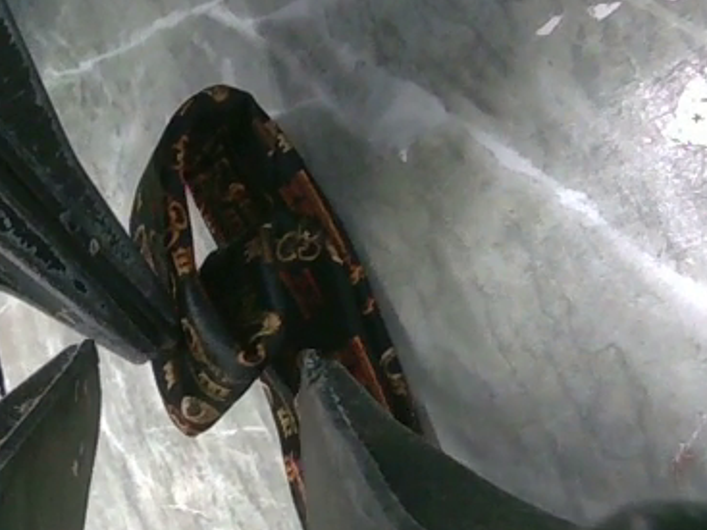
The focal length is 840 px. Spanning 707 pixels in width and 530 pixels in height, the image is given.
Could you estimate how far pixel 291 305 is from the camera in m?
0.162

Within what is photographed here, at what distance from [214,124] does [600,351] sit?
3.31 inches

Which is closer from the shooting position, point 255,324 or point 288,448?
point 255,324

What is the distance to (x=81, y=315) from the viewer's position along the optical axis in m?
0.136

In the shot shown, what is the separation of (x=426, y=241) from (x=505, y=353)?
2.4cm

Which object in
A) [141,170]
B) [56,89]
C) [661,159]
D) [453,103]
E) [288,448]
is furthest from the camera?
[56,89]

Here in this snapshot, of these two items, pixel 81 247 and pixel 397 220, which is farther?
pixel 397 220

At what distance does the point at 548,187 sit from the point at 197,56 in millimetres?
102

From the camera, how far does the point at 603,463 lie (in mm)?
134

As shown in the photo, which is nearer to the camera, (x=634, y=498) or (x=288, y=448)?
(x=634, y=498)

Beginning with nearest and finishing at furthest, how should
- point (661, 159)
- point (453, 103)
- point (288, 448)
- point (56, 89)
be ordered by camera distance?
point (661, 159) < point (453, 103) < point (288, 448) < point (56, 89)

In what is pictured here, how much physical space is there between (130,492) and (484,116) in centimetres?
18.4

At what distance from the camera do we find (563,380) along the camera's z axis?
0.137 m

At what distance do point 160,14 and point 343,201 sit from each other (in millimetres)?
81

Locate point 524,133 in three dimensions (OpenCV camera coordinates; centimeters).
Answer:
(2.6, -2.0, 13.6)

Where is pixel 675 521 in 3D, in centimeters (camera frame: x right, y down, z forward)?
(1.3, 1.0, 3.5)

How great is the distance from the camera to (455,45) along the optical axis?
14.3 centimetres

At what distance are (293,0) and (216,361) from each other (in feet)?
0.249

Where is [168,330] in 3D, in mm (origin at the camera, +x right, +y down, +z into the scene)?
(-33, 12, 147)

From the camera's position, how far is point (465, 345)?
0.496 feet

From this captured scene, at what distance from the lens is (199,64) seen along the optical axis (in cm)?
19.9

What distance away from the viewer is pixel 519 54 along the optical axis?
0.134 m

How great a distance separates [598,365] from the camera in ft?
0.434
